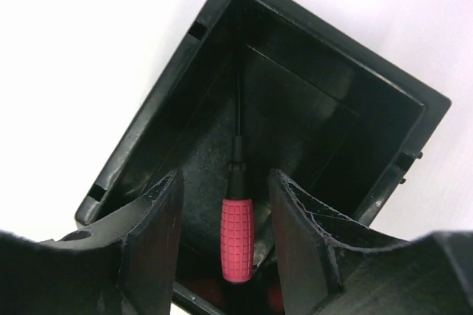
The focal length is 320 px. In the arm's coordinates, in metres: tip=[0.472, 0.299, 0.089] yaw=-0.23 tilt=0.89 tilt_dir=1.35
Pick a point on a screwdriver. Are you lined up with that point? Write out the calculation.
Screwdriver: at (237, 238)
Where the gripper would land if lowered vertically: (229, 165)
Error right in the image ≈ 0.006 m
Error up in the image ≈ -0.046 m
Image right, in the arm's axes = (cos(yaw), sin(yaw)) = (cos(-0.23), sin(-0.23)) = (0.974, -0.228)
Image up, in the arm's axes = (-sin(yaw), cos(yaw)) = (0.228, 0.974)
Move = error right × image right + error up × image up = 0.006 × (0.974, -0.228) + (-0.046) × (0.228, 0.974) = (-0.005, -0.046) m
Target = tip + move = (0.472, 0.299) + (-0.005, -0.046) = (0.467, 0.253) m
Length of the move = √((-0.005)² + (-0.046)²) = 0.046 m
Lined up (within 0.02 m)? 0.046 ≥ 0.02, so no
